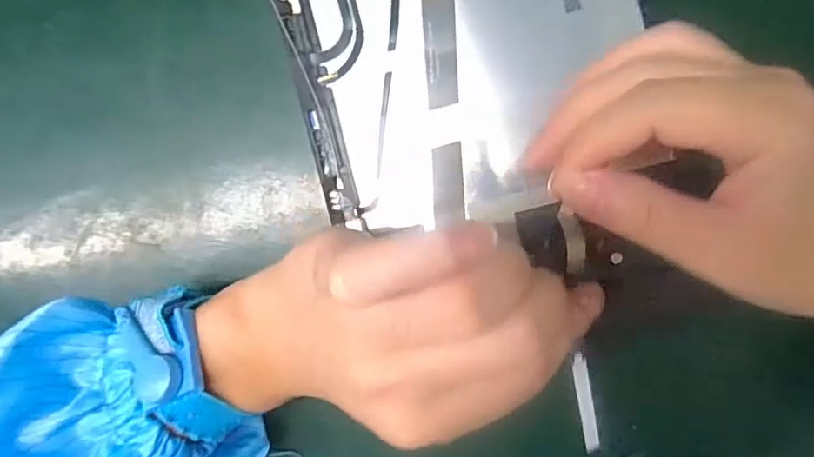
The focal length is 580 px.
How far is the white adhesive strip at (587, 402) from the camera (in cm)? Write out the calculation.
Endpoints: (577, 351), (594, 453)
Real size ≈ 4.0 cm
Size in the image = √((594 − 577)² + (453 − 351)²) = 103 px
Distance = focal length × real size ÷ size in the image = 580 × 4.0 ÷ 103 = 22.5 cm
